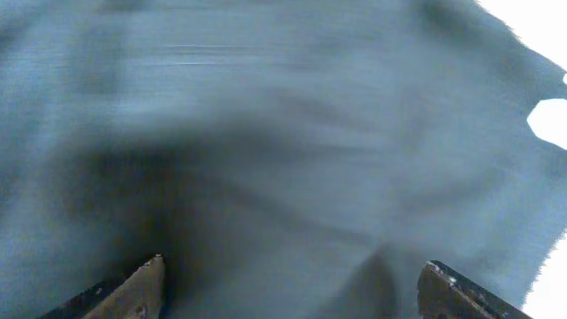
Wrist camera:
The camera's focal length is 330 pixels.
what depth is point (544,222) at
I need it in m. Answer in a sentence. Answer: In camera coordinates, point (544,222) has a depth of 0.144 metres.
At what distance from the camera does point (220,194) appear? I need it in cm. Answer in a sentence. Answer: Along the camera's viewing axis, point (220,194) is 12.3 centimetres out.
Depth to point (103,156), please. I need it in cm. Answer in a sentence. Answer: The range from the camera to point (103,156) is 11.6 centimetres.
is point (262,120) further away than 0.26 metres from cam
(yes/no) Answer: No
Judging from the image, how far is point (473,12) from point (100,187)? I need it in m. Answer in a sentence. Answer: Measured in 3D, the distance from point (473,12) to point (100,187) is 0.190 metres.
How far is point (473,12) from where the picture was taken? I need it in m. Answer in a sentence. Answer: The range from the camera to point (473,12) is 0.163 metres.
